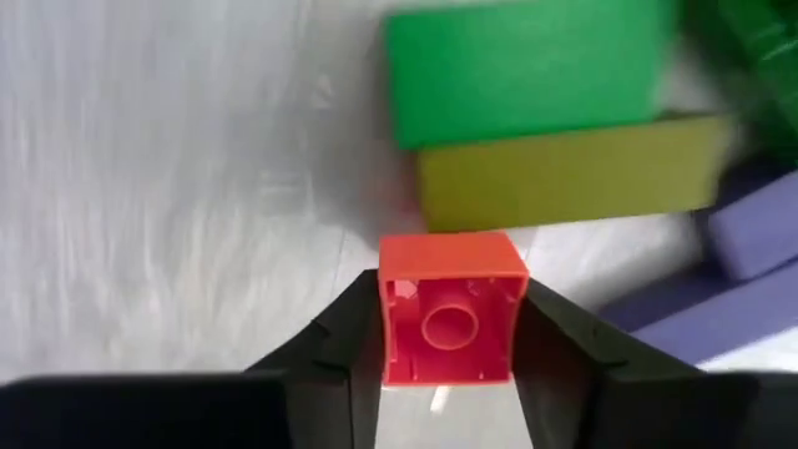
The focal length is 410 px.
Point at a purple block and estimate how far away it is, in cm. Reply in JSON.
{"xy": [752, 312], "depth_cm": 11.4}
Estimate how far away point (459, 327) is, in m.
0.094
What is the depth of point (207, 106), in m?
0.104
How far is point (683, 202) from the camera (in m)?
0.100
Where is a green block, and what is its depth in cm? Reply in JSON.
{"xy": [514, 69], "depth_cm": 8.7}
